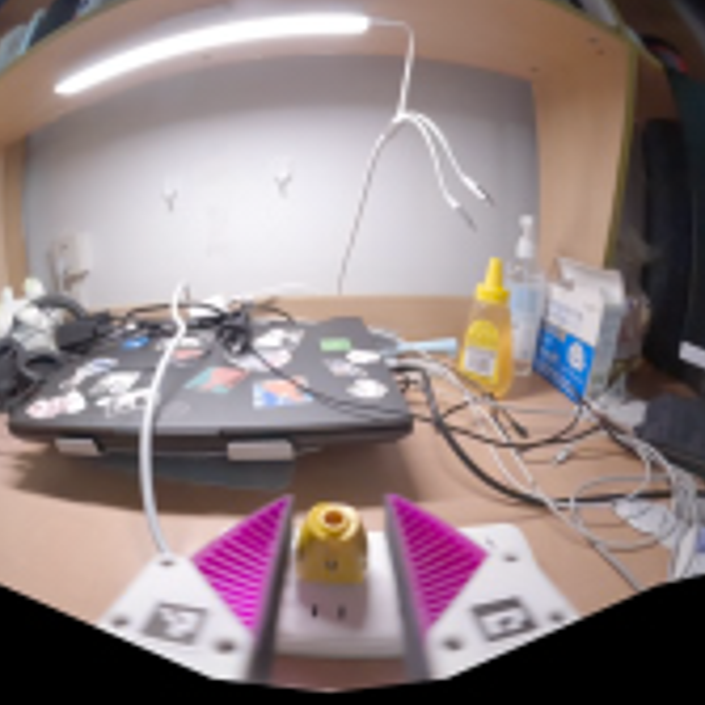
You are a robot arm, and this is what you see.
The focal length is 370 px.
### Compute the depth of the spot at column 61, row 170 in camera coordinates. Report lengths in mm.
516 mm.

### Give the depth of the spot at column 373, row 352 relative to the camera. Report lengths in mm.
359 mm.

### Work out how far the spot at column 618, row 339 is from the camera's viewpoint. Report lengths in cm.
39.2 cm.

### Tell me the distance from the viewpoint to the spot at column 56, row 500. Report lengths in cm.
21.3 cm.

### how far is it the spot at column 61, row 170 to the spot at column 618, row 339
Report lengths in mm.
1037 mm.

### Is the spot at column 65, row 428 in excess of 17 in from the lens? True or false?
False.

